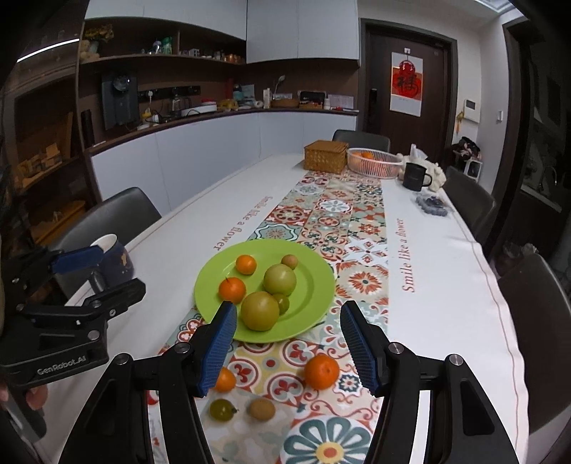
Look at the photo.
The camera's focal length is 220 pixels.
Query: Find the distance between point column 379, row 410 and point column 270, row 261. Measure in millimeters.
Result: 293 mm.
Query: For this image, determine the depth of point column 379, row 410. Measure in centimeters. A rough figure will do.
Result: 18 cm.
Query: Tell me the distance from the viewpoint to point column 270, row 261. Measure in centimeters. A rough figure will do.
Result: 39 cm.
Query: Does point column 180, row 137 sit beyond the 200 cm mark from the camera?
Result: No.
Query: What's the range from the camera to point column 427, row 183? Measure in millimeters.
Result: 714 mm.
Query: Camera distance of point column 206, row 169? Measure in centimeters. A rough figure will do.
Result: 133 cm.
